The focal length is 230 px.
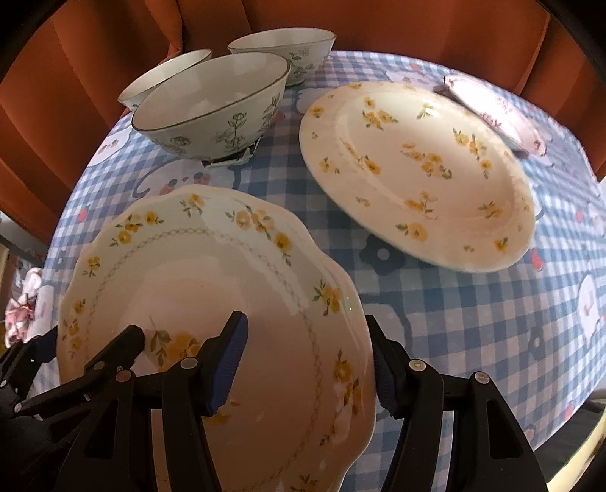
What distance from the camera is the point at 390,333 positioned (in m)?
0.124

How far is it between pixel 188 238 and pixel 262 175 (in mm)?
76

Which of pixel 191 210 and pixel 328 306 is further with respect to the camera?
pixel 191 210

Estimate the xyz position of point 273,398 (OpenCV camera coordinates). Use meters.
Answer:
(-0.015, 0.073, 0.107)

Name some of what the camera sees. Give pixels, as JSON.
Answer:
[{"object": "small pink-patterned plate", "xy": [496, 110]}]

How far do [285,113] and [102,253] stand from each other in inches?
8.31

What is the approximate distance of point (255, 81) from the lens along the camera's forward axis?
152mm

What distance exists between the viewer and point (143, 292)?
13.3cm

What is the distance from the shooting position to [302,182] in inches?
6.61

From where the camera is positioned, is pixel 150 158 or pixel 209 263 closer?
pixel 209 263

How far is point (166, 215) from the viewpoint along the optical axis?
132 mm

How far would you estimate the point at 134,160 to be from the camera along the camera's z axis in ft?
0.665

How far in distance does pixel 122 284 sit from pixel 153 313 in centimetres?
3.6

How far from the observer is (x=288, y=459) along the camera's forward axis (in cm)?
8.6

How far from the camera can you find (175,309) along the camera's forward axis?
0.129 m

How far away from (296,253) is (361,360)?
0.190 feet

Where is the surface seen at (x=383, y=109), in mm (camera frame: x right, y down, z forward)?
(77, -141, 177)

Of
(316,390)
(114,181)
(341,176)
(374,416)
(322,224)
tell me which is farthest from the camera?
(114,181)
